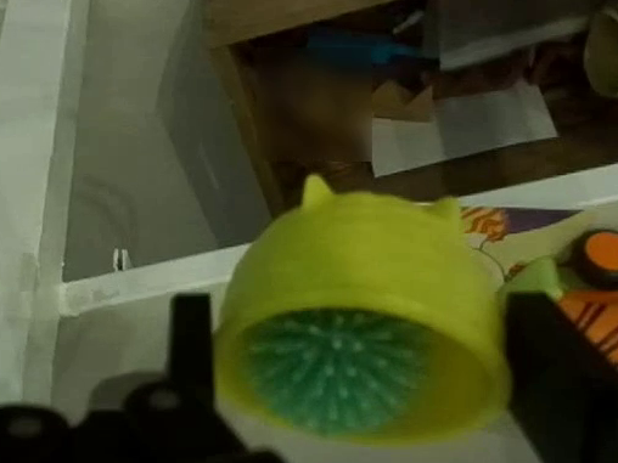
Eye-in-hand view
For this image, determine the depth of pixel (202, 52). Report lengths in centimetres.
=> 65.4
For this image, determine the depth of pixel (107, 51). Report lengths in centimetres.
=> 64.5
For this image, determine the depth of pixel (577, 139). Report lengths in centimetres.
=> 63.8
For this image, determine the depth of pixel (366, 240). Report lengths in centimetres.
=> 16.4
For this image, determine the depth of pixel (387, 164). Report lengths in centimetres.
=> 65.4
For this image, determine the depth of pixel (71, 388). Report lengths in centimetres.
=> 44.7
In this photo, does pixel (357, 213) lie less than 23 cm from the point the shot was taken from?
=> Yes.
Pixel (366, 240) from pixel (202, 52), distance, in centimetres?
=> 51.6
